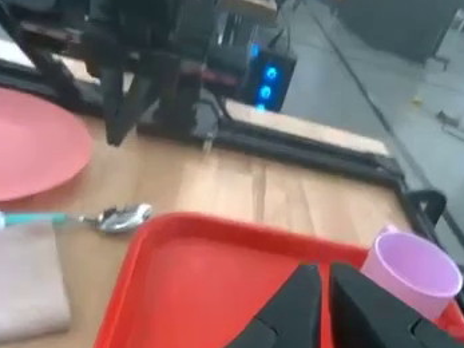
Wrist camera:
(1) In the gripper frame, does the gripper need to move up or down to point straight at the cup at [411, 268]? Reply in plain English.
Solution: It's down in the gripper's frame.
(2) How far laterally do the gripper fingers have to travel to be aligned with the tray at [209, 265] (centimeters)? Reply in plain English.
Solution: That's 9.0 centimetres left.
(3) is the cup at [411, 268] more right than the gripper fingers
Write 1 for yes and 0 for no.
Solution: 1
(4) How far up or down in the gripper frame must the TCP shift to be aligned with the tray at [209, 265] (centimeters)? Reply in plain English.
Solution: Move the gripper 14.7 centimetres down.
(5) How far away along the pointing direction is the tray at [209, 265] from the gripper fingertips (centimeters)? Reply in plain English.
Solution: Approx. 30.0 centimetres.
